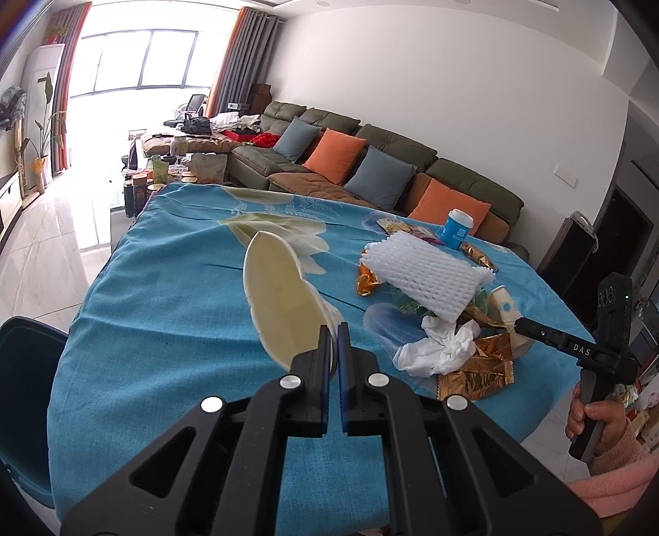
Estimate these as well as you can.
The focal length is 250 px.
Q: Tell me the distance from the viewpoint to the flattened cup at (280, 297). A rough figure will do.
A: around 5 inches
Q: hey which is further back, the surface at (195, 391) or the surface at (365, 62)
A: the surface at (365, 62)
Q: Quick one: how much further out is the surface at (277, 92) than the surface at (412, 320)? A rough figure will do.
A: around 100 inches
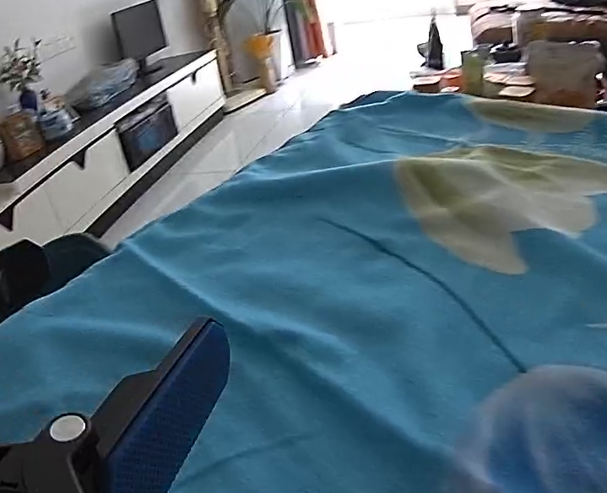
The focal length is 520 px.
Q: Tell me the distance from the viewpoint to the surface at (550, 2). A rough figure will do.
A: around 98 inches
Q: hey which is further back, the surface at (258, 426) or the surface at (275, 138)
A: the surface at (275, 138)
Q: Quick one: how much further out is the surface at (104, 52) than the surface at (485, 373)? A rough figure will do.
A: around 91 inches
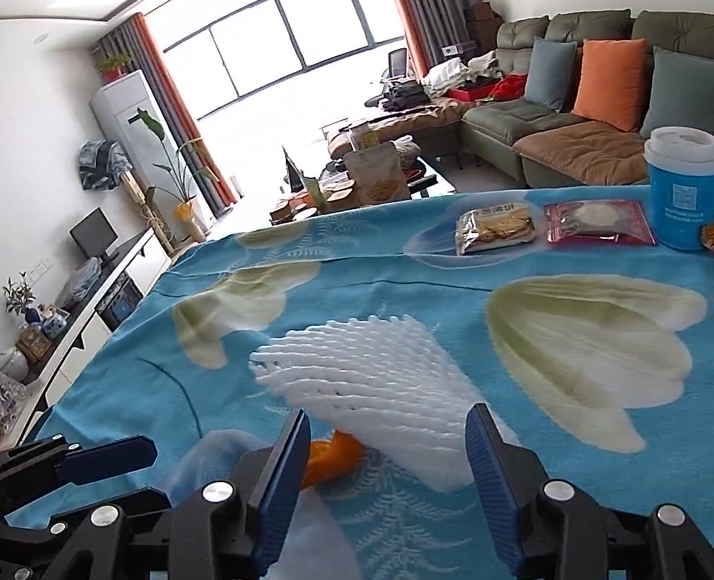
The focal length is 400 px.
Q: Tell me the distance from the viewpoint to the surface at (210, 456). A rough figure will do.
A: around 8 inches
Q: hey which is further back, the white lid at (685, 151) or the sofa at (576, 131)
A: the sofa
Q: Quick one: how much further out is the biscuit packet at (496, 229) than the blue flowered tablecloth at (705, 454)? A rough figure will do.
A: around 7 inches
